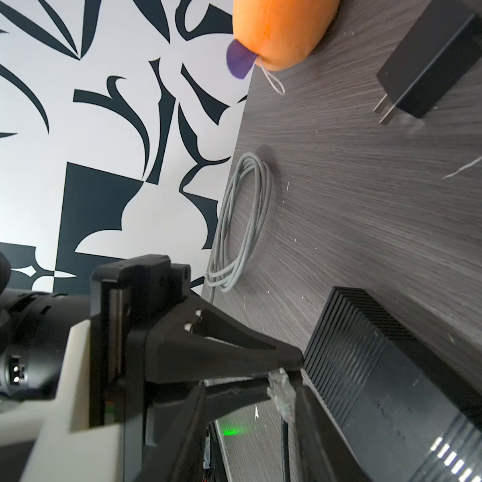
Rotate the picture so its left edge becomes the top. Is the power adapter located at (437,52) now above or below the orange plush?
below
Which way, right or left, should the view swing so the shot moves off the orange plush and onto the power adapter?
right
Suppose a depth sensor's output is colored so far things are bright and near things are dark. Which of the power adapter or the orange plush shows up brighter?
the orange plush
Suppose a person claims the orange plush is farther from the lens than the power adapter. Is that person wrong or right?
right
